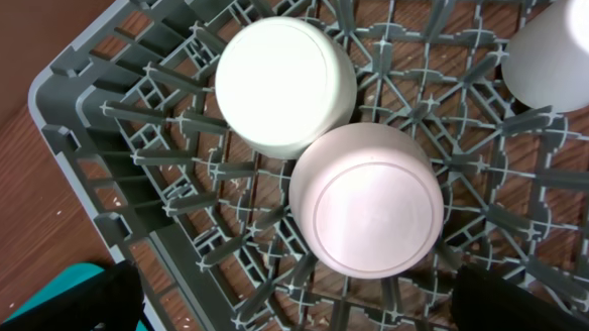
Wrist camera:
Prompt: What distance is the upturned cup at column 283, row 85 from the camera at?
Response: That's 0.238 m.

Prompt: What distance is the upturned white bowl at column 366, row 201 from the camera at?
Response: That's 0.218 m.

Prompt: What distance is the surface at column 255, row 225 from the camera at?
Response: That's 0.296 m.

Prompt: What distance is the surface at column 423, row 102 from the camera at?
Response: That's 0.274 m.

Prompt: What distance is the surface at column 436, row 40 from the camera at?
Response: That's 0.295 m.

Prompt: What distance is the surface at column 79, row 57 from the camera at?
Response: That's 0.286 m.

